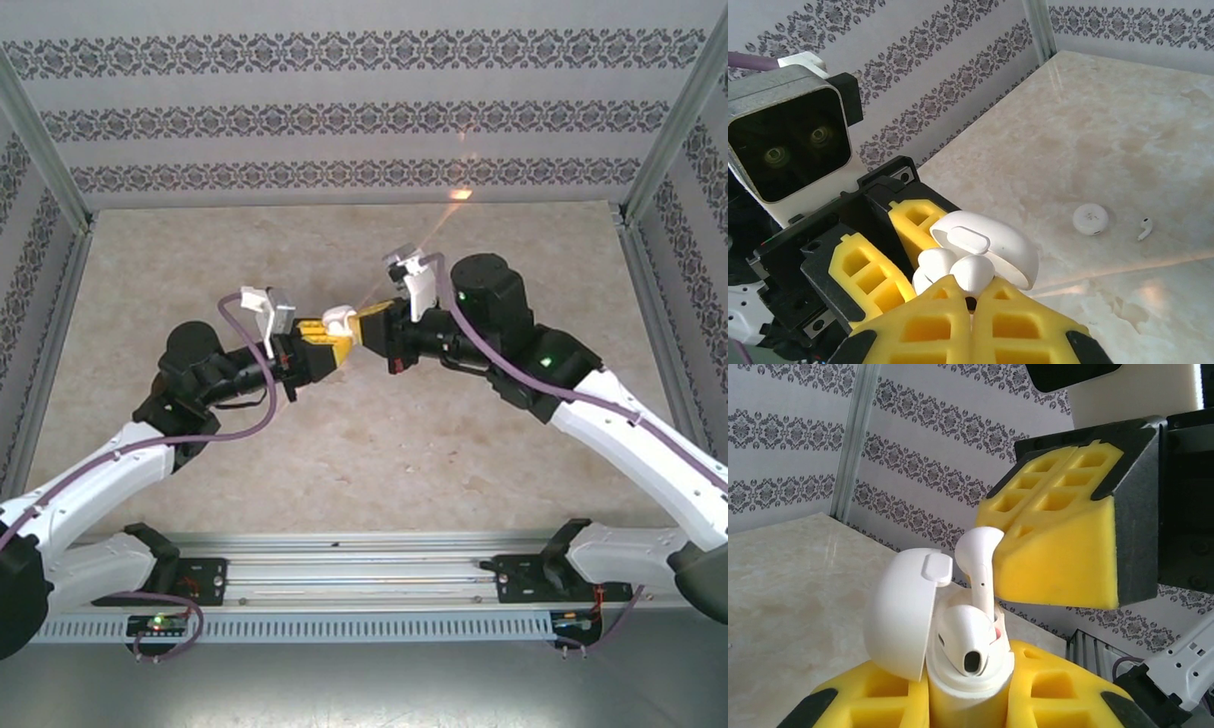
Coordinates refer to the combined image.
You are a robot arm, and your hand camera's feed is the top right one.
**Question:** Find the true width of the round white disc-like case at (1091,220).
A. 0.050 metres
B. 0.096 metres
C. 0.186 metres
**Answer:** A

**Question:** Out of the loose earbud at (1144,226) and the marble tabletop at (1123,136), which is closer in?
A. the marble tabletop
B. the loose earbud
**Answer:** B

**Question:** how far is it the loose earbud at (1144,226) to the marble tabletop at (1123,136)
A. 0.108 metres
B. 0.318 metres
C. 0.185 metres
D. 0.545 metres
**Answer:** C

